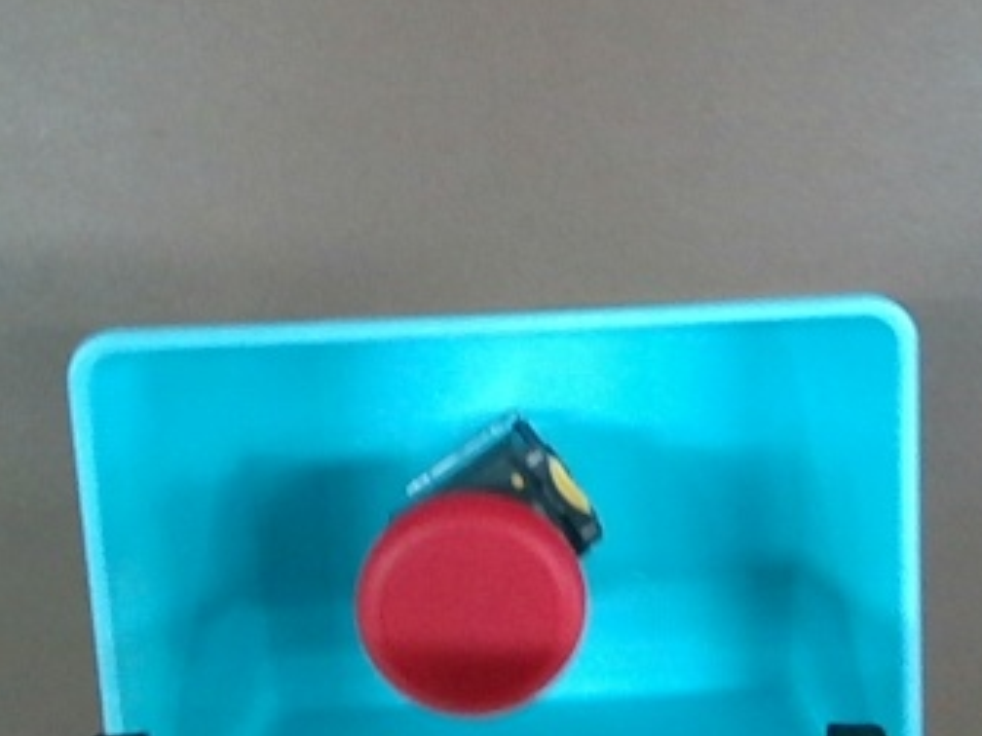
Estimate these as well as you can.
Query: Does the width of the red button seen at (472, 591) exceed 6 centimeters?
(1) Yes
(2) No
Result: 2
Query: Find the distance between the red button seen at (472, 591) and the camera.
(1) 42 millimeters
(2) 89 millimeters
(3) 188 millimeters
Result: 3
